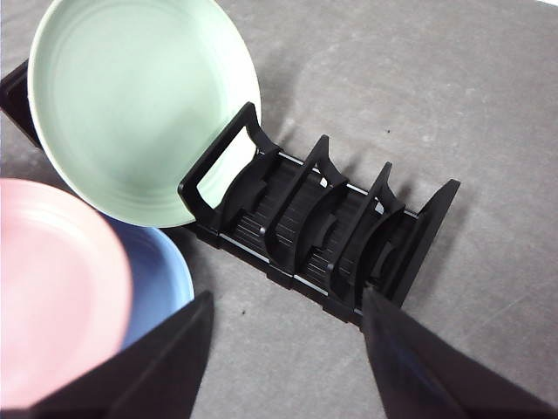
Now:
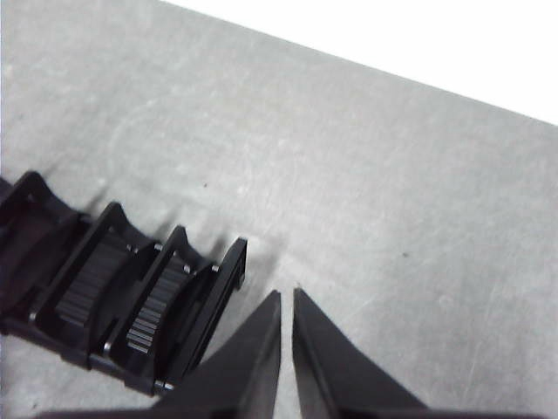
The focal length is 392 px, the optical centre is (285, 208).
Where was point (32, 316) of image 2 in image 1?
[262, 230]
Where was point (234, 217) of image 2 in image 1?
[421, 165]
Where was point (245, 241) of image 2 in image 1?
[457, 184]
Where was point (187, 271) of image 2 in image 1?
[380, 212]
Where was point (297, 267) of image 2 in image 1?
[490, 223]
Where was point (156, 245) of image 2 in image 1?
[348, 184]
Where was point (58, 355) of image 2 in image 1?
[262, 272]
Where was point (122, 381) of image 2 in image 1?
[320, 304]
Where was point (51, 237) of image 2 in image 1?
[256, 167]
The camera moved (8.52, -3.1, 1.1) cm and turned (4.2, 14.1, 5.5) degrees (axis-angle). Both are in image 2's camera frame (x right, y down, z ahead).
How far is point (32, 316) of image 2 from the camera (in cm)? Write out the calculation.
Same point in image 1: (262, 230)
Lens distortion: small
Corrected for the turn = (262, 230) rotated by (-4.2, -14.1, -5.5) degrees = (165, 268)
Disparity in x = 165 - 32 = 133 px
Pixels from centre = 165 - 285 = -120 px
Depth = (focal length * move right - pixels from centre * move ahead) / disparity = (392 * 8.52 - (-120) * 1.1) / 133 = (3339.84 - (-132)) / 133 = 3471.84 / 133 = 26.1 cm
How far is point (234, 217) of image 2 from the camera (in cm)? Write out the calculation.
Same point in image 1: (421, 165)
Lens distortion: small
Corrected for the turn = (421, 165) rotated by (-4.2, -14.1, -5.5) degrees = (316, 188)
Disparity in x = 316 - 234 = 82 px
Pixels from centre = 316 - 285 = 31 px
Depth = (focal length * move right - pixels from centre * move ahead) / disparity = (392 * 8.52 - 31 * 1.1) / 82 = (3339.84 - 34.1) / 82 = 3305.74 / 82 = 40.3 cm
